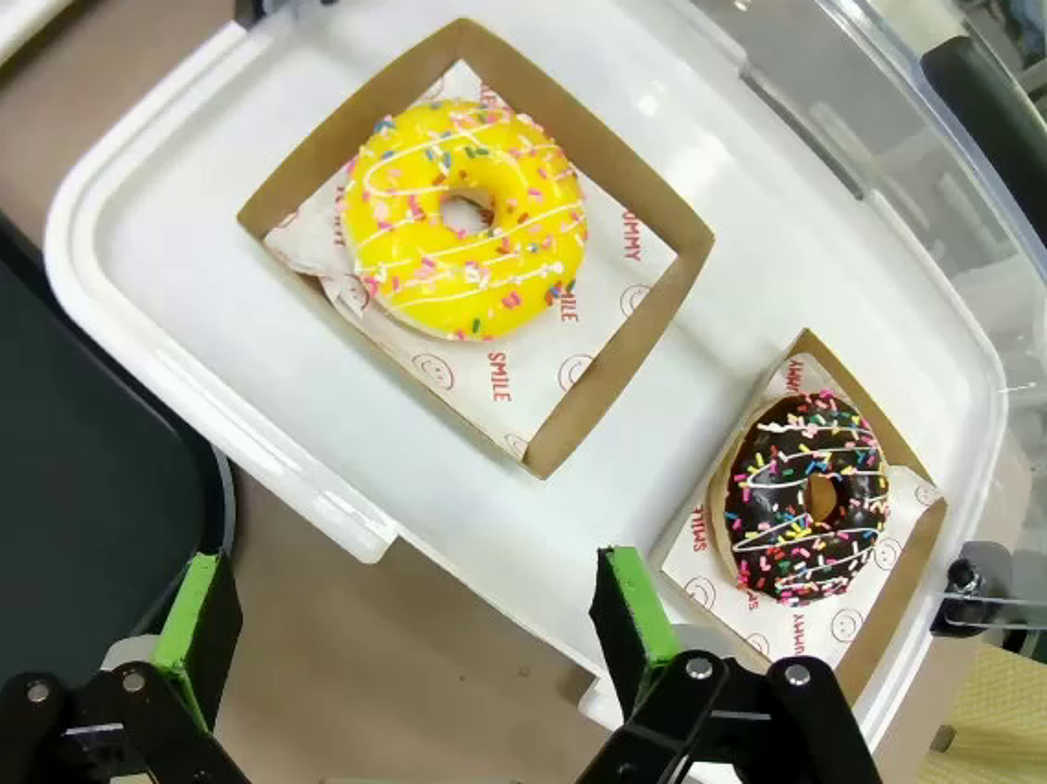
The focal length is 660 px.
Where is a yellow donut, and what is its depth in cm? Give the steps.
Location: (455, 286)
Endpoints: (431, 104), (497, 335)
Size in the image = sqrt((497 - 431)^2 + (335 - 104)^2) = 240 px
Physical size: about 9.0 cm
Depth = focal length * physical size / size in the image = 660 * 9.0 / 240 = 24.8 cm
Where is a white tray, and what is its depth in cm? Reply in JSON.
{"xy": [157, 269], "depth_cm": 23.2}
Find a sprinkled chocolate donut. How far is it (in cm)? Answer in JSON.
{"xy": [795, 554], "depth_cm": 23.9}
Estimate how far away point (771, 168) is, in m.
0.314
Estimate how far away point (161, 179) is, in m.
0.237
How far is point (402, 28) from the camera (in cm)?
27.9
